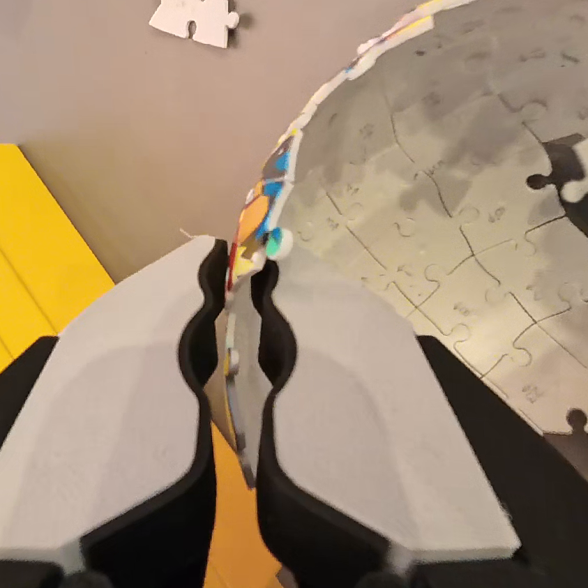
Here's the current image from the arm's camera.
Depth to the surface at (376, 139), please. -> 0.156 m
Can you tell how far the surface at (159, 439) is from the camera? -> 0.074 m
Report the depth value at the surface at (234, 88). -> 0.220 m
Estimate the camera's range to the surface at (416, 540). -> 0.066 m
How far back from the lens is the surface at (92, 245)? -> 0.297 m
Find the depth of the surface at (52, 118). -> 0.284 m
